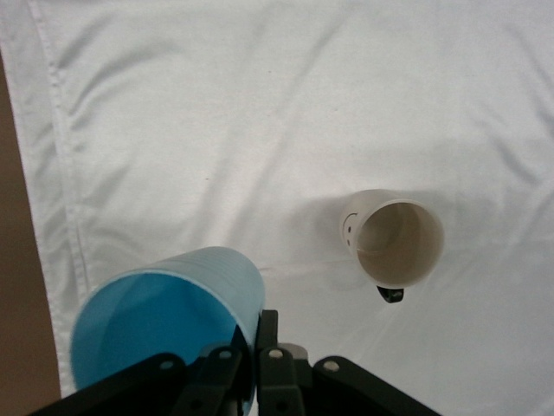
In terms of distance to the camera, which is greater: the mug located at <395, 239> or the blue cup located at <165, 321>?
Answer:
Probably the mug.
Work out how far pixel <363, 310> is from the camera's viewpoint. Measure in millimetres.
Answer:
It's 444 mm away.
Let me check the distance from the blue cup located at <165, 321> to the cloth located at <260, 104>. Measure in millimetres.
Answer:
The distance is about 266 mm.
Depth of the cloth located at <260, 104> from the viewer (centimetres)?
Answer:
38.2 cm or so.
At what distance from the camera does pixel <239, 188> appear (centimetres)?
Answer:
Around 40.2 cm.
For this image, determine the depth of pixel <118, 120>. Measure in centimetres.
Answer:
It's roughly 38.0 cm from the lens.
